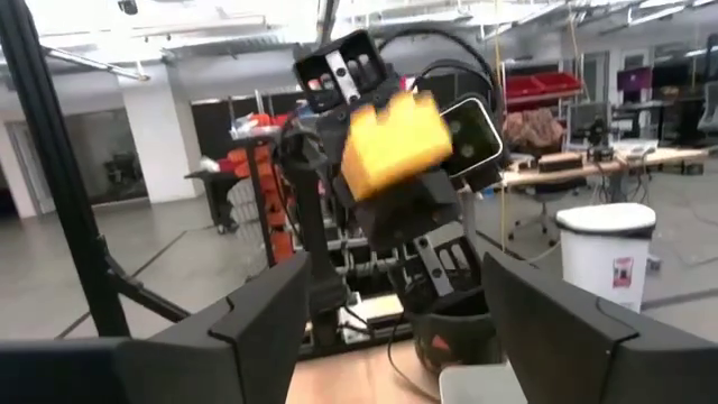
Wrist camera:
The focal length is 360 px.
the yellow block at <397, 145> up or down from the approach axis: up
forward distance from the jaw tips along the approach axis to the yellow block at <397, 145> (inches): 2
